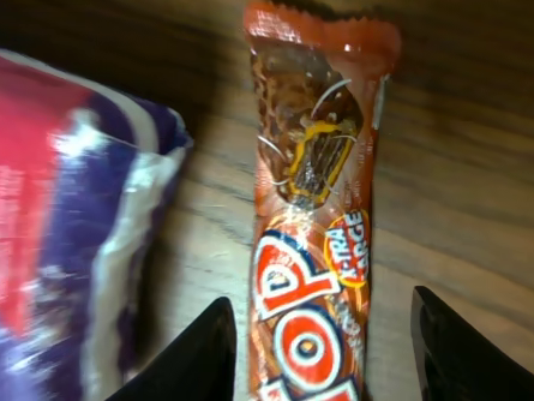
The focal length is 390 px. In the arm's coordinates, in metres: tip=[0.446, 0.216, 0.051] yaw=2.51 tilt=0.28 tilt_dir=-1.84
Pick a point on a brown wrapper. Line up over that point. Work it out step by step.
Brown wrapper: at (322, 63)
Spot straight below the gripper: (324, 266)
Offset right in the image ≈ -0.002 m
Offset up in the image ≈ 0.067 m
Image right, in the arm's axes = (cos(yaw), sin(yaw)) = (cos(2.51), sin(2.51)) = (-0.807, 0.590)
Image up, in the arm's axes = (-sin(yaw), cos(yaw)) = (-0.590, -0.807)
Move = offset right × image right + offset up × image up = -0.002 × (-0.807, 0.590) + 0.067 × (-0.590, -0.807) = (-0.038, -0.055) m
Goal = tip + move = (0.446, 0.216) + (-0.038, -0.055) = (0.408, 0.161) m
Distance to move = √((-0.038)² + (-0.055)²) = 0.067 m
Already lined up (within 0.02 m)? 0.067 ≥ 0.02, so no
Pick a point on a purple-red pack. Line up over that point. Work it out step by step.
Purple-red pack: at (58, 150)
Spot straight below the gripper: (324, 266)
Offset right in the image ≈ -0.062 m
Offset up in the image ≈ 0.042 m
Image right, in the arm's axes = (cos(yaw), sin(yaw)) = (cos(2.51), sin(2.51)) = (-0.807, 0.590)
Image up, in the arm's axes = (-sin(yaw), cos(yaw)) = (-0.590, -0.807)
Move = offset right × image right + offset up × image up = -0.062 × (-0.807, 0.590) + 0.042 × (-0.590, -0.807) = (0.025, -0.070) m
Goal = tip + move = (0.446, 0.216) + (0.025, -0.070) = (0.471, 0.146) m
Distance to move = √(0.025² + (-0.070)²) = 0.074 m
Already lined up (within 0.02 m)? 0.074 ≥ 0.02, so no
